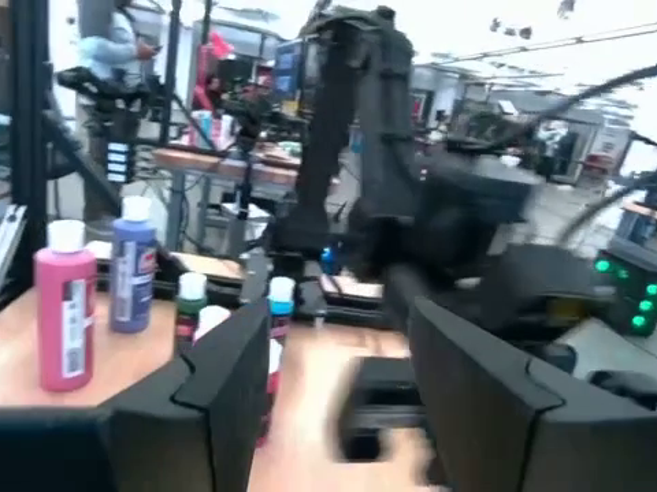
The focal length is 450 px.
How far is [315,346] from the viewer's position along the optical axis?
0.590m

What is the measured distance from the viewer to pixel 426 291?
289mm

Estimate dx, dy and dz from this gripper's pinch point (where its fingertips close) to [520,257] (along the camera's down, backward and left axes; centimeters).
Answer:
(-1.2, -11.0, -8.8)

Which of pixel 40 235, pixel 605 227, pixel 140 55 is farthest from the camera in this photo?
pixel 605 227

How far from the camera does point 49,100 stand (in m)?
0.533

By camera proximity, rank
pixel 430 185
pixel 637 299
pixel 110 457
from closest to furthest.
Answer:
pixel 110 457 < pixel 430 185 < pixel 637 299

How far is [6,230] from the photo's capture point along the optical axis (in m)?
0.544

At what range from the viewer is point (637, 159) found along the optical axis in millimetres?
3791

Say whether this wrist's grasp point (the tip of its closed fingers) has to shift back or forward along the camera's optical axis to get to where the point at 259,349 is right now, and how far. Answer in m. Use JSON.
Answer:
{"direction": "back", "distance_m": 0.023}

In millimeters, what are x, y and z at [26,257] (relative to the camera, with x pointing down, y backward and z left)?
(16, -572, 406)

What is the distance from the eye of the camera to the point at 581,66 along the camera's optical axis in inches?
190.25

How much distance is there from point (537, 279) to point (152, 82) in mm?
2171

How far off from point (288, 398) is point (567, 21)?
5.721 m

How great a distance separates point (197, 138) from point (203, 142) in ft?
0.115

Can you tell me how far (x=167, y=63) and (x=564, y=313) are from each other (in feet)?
6.867

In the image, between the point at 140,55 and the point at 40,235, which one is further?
the point at 140,55

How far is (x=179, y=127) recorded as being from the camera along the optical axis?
1.981m

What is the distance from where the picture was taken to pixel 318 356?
22.43 inches

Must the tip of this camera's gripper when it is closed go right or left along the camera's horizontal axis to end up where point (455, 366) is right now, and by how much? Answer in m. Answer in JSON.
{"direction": "right", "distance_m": 0.019}

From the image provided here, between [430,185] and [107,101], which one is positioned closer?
[430,185]

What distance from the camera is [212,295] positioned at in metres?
0.631

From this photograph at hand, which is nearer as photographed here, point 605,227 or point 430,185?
point 430,185

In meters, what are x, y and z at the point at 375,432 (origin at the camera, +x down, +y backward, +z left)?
(0.086, -0.205, -0.021)

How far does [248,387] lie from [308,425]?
0.394 metres

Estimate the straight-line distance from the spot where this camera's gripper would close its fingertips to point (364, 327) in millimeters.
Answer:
571

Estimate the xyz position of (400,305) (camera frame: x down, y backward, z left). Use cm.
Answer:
(4.0, -30.1, -4.8)

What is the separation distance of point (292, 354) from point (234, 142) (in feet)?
5.169
